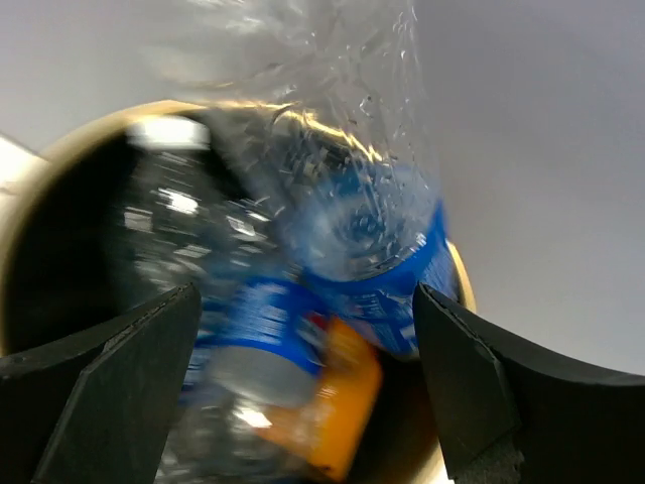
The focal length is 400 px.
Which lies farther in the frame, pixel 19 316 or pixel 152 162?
pixel 152 162

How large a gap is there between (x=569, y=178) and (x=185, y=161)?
0.761ft

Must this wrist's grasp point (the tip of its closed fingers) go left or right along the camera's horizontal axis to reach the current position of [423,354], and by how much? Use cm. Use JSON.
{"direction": "right", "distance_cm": 4.0}

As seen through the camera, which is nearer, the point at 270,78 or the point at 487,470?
the point at 487,470

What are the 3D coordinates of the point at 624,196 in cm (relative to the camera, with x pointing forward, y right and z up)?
(24.2, 18.7, 3.2)

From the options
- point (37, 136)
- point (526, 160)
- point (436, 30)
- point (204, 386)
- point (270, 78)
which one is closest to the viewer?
point (204, 386)

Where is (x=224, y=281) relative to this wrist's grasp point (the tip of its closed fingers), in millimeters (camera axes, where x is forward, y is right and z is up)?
(55, -45, -1)

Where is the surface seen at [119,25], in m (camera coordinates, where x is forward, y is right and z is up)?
(0.302, -0.157, 0.172)

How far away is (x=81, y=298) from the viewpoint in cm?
19.3

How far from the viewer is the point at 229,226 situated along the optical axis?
203mm

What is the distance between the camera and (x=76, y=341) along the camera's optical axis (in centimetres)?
8.9

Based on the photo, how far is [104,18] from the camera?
0.303 m

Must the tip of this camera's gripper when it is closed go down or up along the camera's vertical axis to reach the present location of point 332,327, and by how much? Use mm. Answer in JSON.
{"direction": "down", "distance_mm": 24}

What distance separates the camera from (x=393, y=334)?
179mm

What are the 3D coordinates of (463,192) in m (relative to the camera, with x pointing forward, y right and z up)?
(0.285, 0.101, 0.041)

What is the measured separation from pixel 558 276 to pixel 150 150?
29.8 centimetres

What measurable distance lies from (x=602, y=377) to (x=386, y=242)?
0.363 feet

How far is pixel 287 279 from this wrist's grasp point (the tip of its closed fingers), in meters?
0.054

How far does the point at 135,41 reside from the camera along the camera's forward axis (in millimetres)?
307

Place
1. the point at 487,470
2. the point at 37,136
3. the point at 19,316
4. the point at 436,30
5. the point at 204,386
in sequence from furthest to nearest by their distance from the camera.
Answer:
the point at 37,136
the point at 436,30
the point at 204,386
the point at 19,316
the point at 487,470

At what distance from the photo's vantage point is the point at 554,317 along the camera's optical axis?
13.10 inches

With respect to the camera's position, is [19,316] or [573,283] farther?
[573,283]

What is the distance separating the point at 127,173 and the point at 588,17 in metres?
0.243

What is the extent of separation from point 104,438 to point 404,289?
0.120 metres

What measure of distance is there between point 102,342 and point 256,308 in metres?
0.106

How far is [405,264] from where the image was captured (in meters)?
0.166

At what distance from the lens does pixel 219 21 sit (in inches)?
10.58
